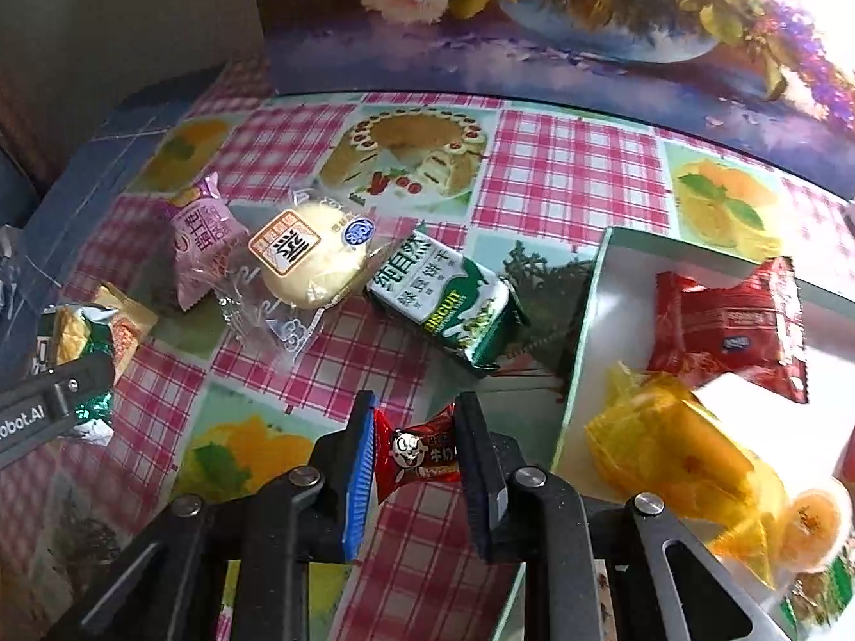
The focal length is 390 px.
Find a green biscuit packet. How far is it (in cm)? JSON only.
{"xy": [470, 310], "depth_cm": 17.2}
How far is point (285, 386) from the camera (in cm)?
19.6
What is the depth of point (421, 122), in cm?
28.3
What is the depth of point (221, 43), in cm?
42.4
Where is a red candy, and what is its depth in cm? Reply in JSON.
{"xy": [744, 328], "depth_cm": 11.7}
